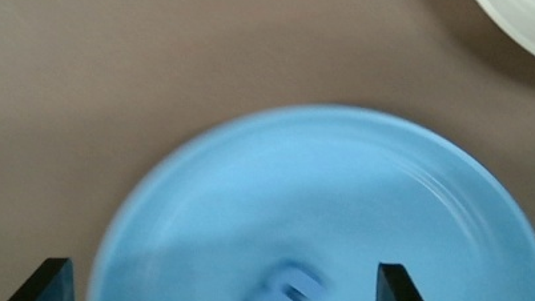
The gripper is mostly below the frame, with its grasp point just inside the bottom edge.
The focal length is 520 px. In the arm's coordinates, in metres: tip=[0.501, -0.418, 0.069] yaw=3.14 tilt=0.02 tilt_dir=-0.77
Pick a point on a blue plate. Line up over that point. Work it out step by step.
Blue plate: at (285, 205)
Where the gripper would land: (237, 218)
Error right in the picture ≈ 0.022 m
Error up in the picture ≈ 0.006 m
Picture right, in the arm's axes = (cos(yaw), sin(yaw)) = (cos(3.14), sin(3.14)) = (-1.000, 0.002)
Picture up, in the arm's axes = (-sin(yaw), cos(yaw)) = (-0.002, -1.000)
Move = error right × picture right + error up × picture up = 0.022 × (-1.000, 0.002) + 0.006 × (-0.002, -1.000) = (-0.022, -0.006) m
New position = tip + move = (0.501, -0.418) + (-0.022, -0.006) = (0.479, -0.424) m
Length of the move = √((-0.022)² + (-0.006)²) = 0.023 m
Lined up to begin with (within 0.02 m)? 0.023 ≥ 0.02, so no
